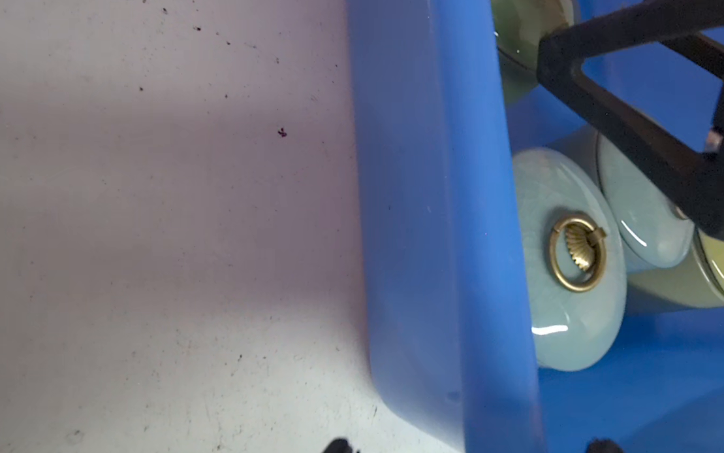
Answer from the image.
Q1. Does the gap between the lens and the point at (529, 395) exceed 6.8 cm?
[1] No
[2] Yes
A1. 2

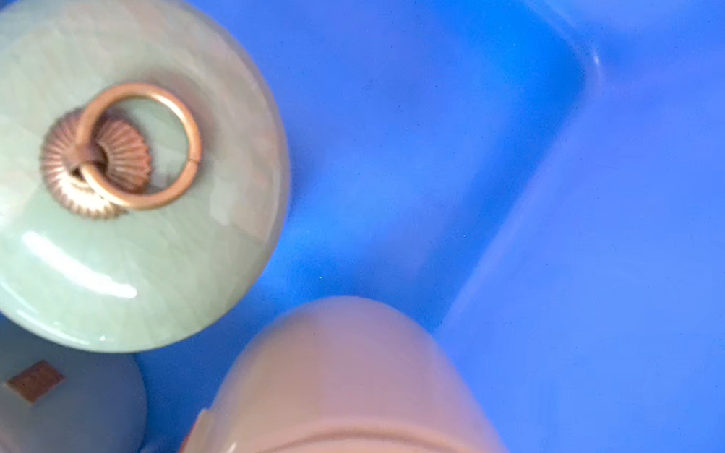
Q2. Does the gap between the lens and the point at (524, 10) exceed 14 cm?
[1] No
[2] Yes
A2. 2

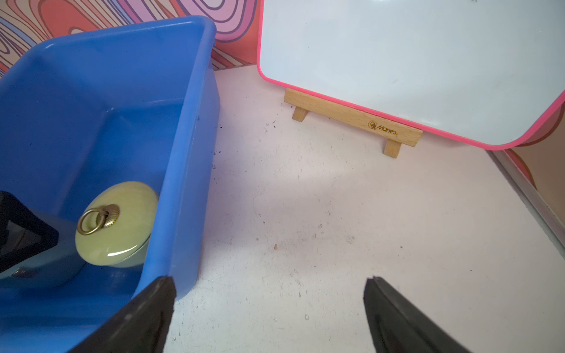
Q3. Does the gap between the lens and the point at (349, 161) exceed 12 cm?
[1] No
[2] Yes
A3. 2

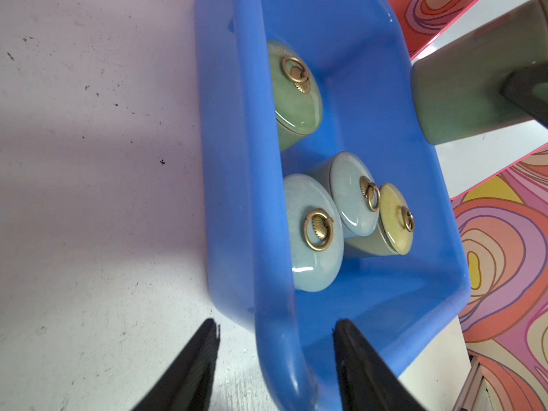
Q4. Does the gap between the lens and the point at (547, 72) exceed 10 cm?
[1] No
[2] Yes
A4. 2

